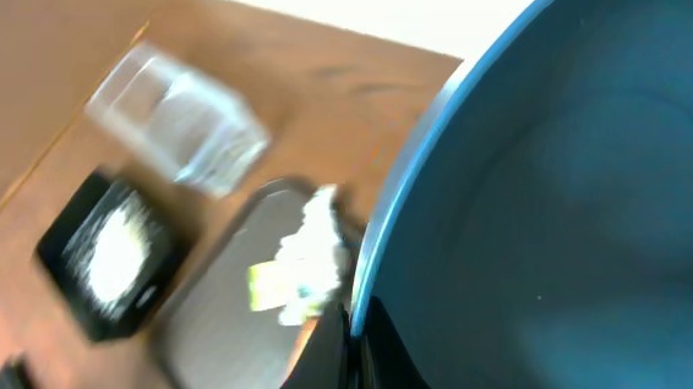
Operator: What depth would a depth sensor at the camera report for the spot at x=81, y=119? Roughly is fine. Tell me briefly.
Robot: It's roughly 842 millimeters from the lens.
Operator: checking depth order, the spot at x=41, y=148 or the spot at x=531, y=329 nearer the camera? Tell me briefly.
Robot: Looks like the spot at x=531, y=329.
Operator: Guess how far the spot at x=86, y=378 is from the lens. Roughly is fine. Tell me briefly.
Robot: Maybe 570 millimeters.
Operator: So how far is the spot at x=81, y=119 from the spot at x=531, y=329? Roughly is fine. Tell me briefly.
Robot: Approximately 979 millimeters.
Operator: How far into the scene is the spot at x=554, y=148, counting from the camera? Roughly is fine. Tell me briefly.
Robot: The depth is 108 millimeters.
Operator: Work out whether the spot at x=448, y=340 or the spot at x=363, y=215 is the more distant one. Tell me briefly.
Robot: The spot at x=363, y=215, it's more distant.
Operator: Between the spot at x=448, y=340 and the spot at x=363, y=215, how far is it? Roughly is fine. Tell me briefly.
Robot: Looks like 388 millimeters.
